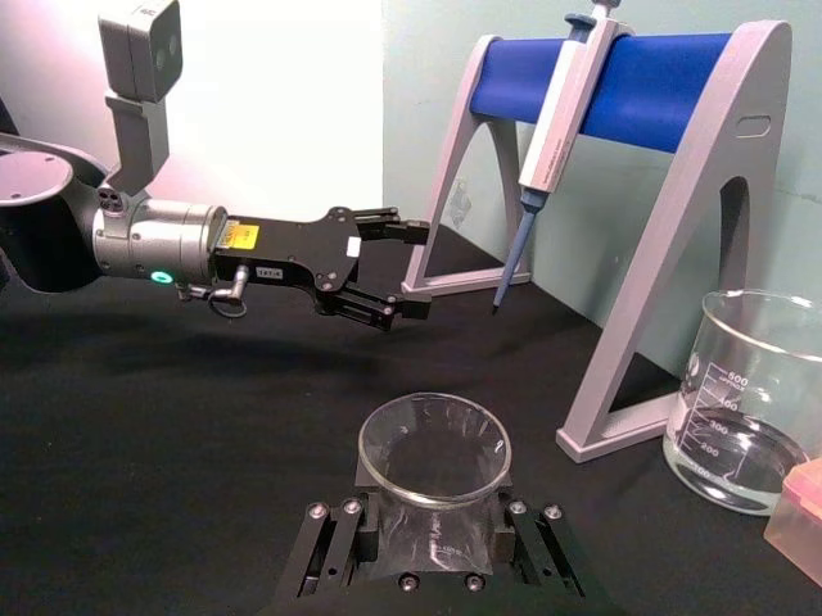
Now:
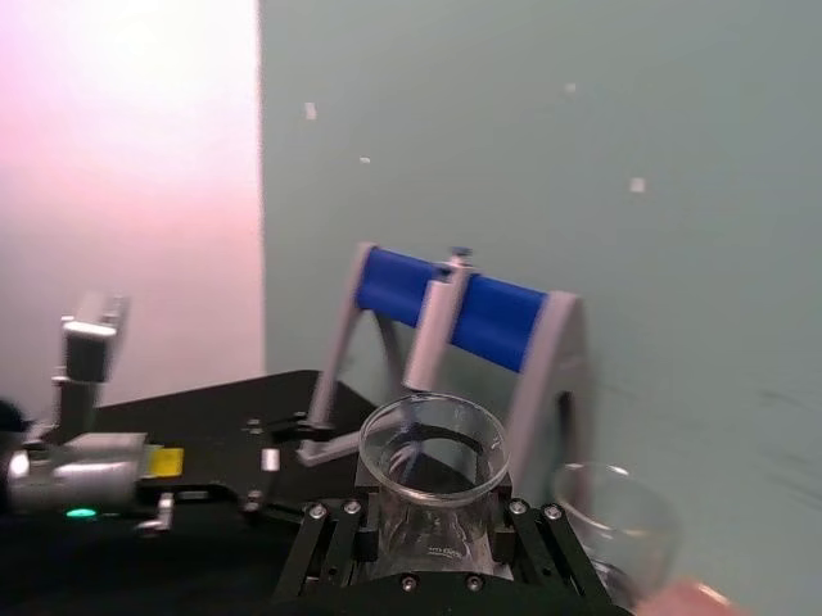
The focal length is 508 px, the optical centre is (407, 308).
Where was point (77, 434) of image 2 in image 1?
[147, 183]
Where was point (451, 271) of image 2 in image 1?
[588, 24]
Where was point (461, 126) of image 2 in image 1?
out of view
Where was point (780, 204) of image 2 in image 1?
out of view
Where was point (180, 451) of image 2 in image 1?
[257, 227]
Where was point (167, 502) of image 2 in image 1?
[241, 274]
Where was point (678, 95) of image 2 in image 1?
out of view
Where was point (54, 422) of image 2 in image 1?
[117, 163]
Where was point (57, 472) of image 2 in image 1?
[133, 228]
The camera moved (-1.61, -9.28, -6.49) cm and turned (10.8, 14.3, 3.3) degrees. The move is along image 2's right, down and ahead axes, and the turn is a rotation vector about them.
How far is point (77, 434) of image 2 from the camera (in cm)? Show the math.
In image 1: (147, 183)
Lens distortion: small
With the camera's turn undone = (147, 183) rotated by (-10.8, -14.3, -3.3) degrees = (-35, 289)
Shift in y = 289 − 434 = -145 px
Pixels from centre = 289 − 308 = -19 px
Depth = (focal length × move down − pixels from centre × move ahead) ÷ shift = (508 × (-9.28) − (-19) × (-6.49)) ÷ (-145) = (-4714.24 − 123.31) ÷ (-145) = -4837.55 ÷ (-145) = 33.4 cm
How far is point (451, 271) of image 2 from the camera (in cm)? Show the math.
In image 1: (588, 24)
Lens distortion: small
With the camera's turn undone = (588, 24) rotated by (-10.8, -14.3, -3.3) degrees = (434, 144)
Shift in y = 144 − 271 = -127 px
Pixels from centre = 144 − 308 = -164 px
Depth = (focal length × move down − pixels from centre × move ahead) ÷ shift = (508 × (-9.28) − (-164) × (-6.49)) ÷ (-127) = (-4714.24 − 1064.36) ÷ (-127) = -5778.6 ÷ (-127) = 45.5 cm
